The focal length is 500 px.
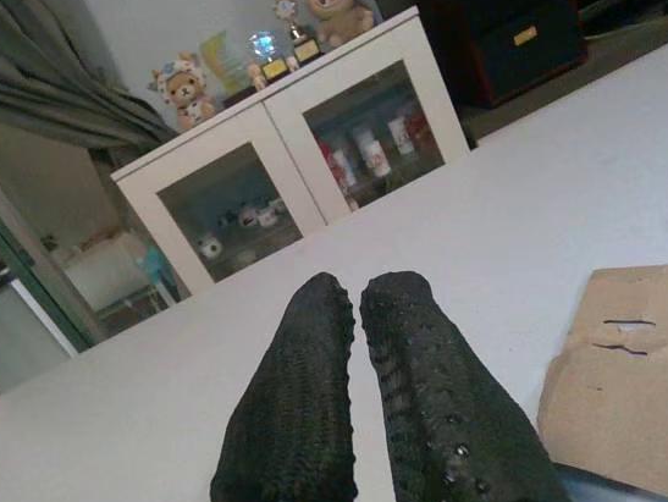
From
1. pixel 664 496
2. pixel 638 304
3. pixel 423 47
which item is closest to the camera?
pixel 664 496

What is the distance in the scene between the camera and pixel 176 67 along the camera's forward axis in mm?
1145

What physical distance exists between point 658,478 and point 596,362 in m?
0.07

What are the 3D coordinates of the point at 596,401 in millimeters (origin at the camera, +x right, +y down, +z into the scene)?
(113, 64, 213)

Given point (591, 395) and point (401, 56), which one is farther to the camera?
point (401, 56)

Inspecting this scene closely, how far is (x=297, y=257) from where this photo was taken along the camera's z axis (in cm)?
58.5

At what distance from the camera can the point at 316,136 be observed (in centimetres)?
102.3

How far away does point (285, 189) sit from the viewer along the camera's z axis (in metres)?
1.03

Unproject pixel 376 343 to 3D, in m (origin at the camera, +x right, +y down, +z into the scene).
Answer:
(0.008, 0.017, 0.089)

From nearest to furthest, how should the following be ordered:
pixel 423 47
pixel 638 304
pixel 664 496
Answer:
pixel 664 496
pixel 638 304
pixel 423 47

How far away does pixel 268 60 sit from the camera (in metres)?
1.18

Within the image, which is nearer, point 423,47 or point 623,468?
point 623,468

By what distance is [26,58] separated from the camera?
1116 millimetres

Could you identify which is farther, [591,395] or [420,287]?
[591,395]

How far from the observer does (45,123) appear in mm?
1180

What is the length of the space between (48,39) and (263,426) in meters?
1.32

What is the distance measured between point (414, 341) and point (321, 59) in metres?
0.97

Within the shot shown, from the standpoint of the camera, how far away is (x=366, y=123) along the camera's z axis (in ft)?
3.40

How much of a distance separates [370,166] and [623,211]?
753 mm

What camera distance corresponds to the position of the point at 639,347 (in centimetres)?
23.7

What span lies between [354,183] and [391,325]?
1.02 m

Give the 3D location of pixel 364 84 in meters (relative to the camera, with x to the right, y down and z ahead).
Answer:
(0.060, -0.332, 1.000)

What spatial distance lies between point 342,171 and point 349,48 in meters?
0.24
